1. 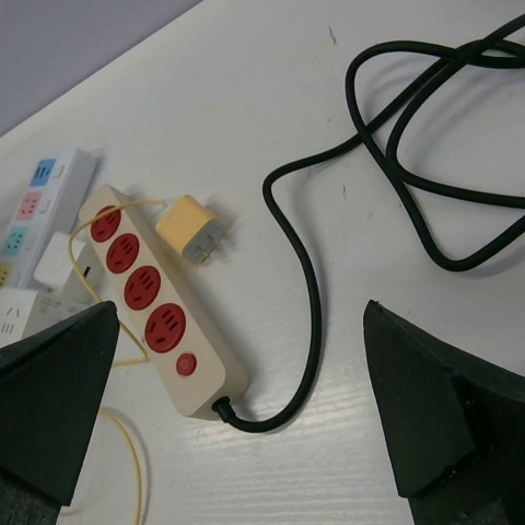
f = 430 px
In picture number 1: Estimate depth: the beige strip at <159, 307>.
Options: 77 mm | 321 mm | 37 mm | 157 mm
321 mm
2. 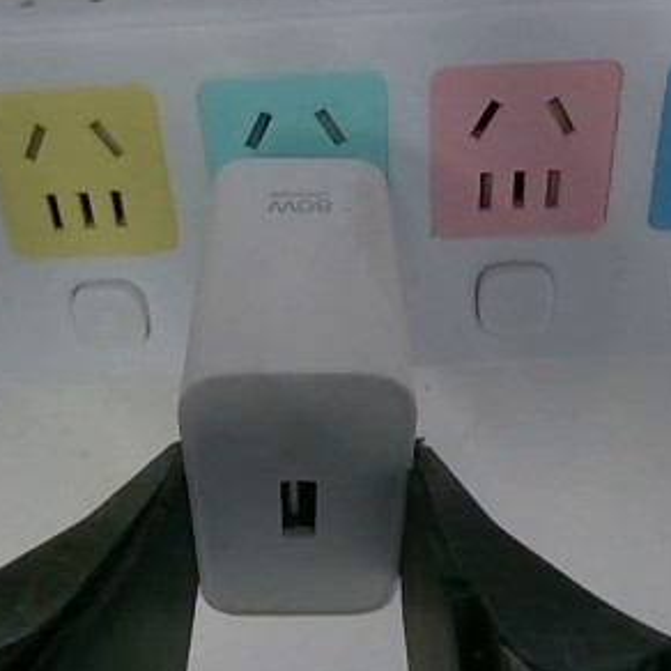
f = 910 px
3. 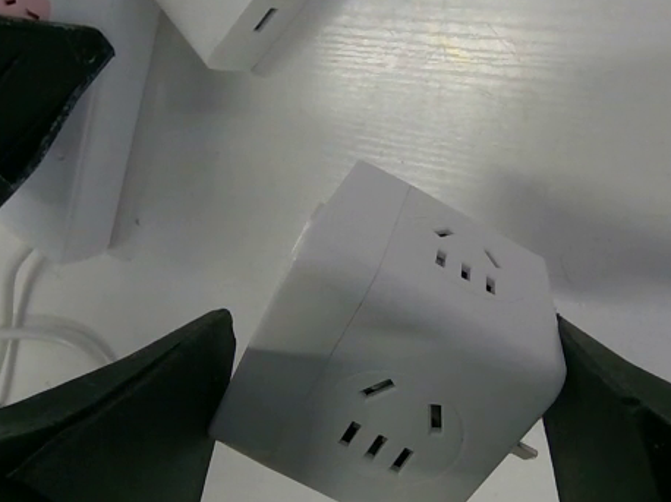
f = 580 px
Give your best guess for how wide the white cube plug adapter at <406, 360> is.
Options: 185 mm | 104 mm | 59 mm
59 mm
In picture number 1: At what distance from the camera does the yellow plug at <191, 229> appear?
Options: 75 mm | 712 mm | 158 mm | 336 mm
336 mm
